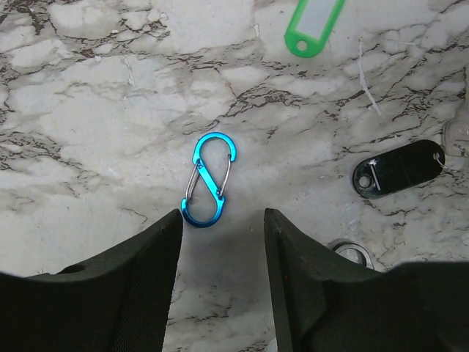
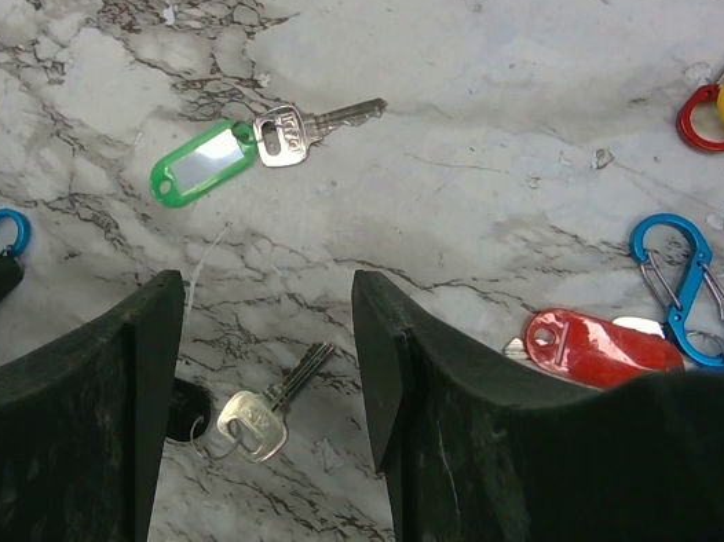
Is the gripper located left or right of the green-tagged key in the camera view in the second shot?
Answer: right
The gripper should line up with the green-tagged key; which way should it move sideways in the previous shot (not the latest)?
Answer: right
